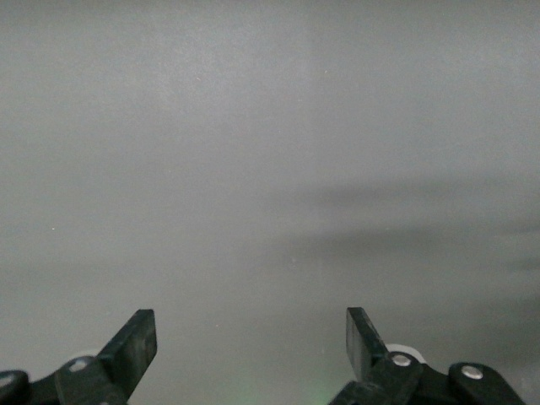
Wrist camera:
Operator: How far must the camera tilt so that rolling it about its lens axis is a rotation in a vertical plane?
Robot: 76 deg
